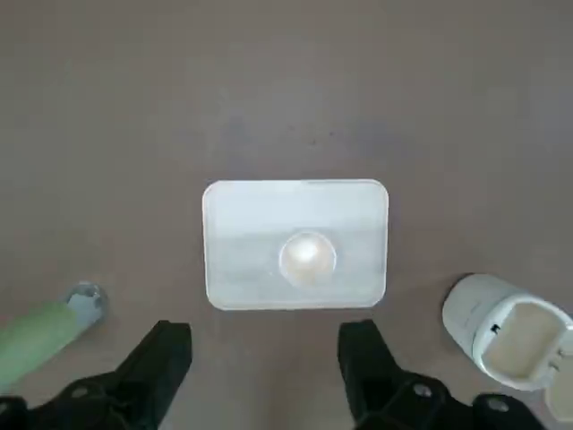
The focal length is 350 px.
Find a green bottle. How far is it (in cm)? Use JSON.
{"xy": [44, 327], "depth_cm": 46.1}
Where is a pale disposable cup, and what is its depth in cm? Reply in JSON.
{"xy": [307, 254], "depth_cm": 58.6}
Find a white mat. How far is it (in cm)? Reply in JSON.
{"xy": [251, 224], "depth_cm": 57.8}
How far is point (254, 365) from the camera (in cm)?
61.6
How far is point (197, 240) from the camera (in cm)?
58.2
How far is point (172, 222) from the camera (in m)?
0.58
